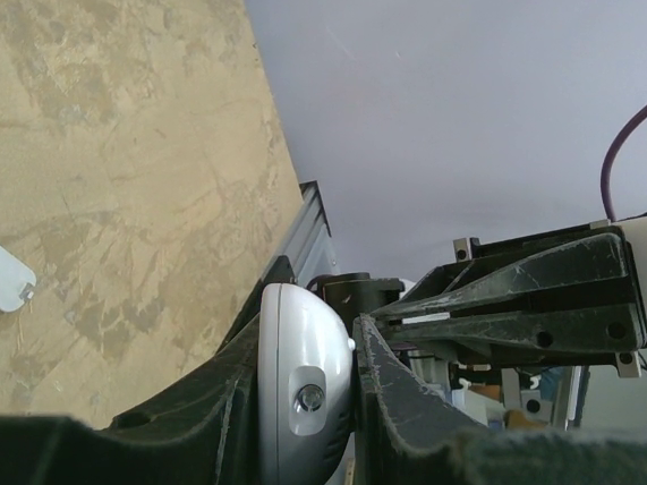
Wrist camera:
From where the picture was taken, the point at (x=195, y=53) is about 48 centimeters away.
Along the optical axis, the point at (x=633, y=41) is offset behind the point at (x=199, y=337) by 18 centimeters.
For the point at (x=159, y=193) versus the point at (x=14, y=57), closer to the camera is the point at (x=14, y=57).
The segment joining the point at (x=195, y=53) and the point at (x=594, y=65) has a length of 51 centimeters.
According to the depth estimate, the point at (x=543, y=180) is 70 centimeters from the camera.
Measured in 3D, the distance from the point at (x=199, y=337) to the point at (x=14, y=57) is 24 centimeters.
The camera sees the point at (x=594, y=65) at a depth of 62 centimeters.
